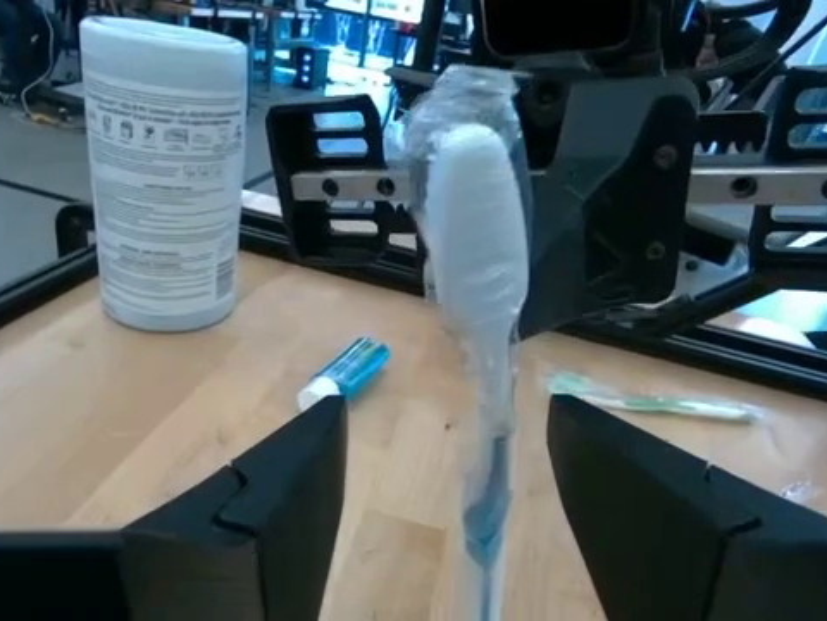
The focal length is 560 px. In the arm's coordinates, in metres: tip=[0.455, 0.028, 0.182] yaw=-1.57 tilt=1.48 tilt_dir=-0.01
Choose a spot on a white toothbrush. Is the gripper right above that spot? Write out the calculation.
White toothbrush: pixel (474, 226)
Where the gripper would land: (445, 413)
Error right in the picture ≈ -0.004 m
Error up in the picture ≈ -0.006 m, after correcting for the viewing angle (in raw pixels, the point is above the landing spot)
Picture right, in the arm's axes = (cos(yaw), sin(yaw)) = (cos(-1.57), sin(-1.57)) = (0.001, -1.000)
Picture up, in the arm's axes = (-sin(yaw), cos(yaw)) = (1.000, 0.001)
Move = error right · picture right + error up · picture up = -0.004 · (0.001, -1.000) + (-0.006) · (1.000, 0.001) = (-0.006, 0.004) m
Goal = tip + move = (0.455, 0.028) + (-0.006, 0.004) = (0.449, 0.032) m
Distance to move = √((-0.006)² + 0.004²) = 0.007 m
Lined up (within 0.02 m)? 0.007 < 0.02, so yes
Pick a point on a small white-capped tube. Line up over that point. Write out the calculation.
Small white-capped tube: pixel (347, 370)
Where the gripper would land: (445, 413)
Error right in the picture ≈ -0.022 m
Error up in the picture ≈ 0.254 m
Picture right, in the arm's axes = (cos(yaw), sin(yaw)) = (cos(-1.57), sin(-1.57)) = (0.001, -1.000)
Picture up, in the arm's axes = (-sin(yaw), cos(yaw)) = (1.000, 0.001)
Move = error right · picture right + error up · picture up = -0.022 · (0.001, -1.000) + 0.254 · (1.000, 0.001) = (0.254, 0.022) m
Goal = tip + move = (0.455, 0.028) + (0.254, 0.022) = (0.709, 0.050) m
Distance to move = √(0.254² + 0.022²) = 0.255 m
Lined up already (within 0.02 m)? 0.255 ≥ 0.02, so no
